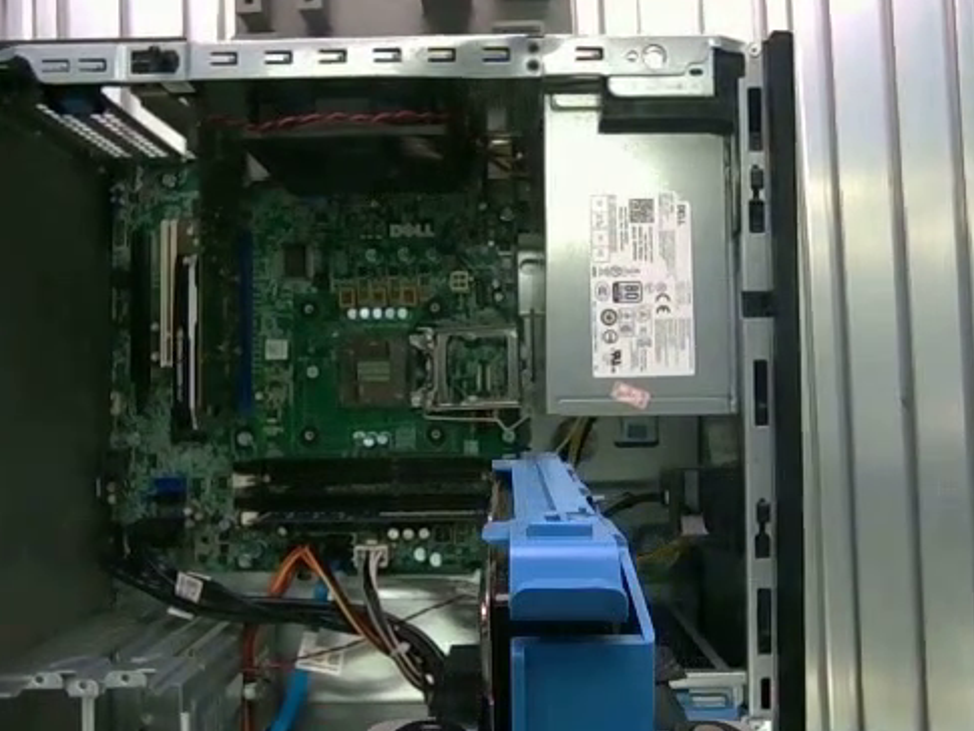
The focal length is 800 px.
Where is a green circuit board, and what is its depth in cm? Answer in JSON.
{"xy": [354, 318], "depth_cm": 47.2}
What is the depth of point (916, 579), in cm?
49.0
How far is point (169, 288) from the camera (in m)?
0.461
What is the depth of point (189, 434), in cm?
46.9
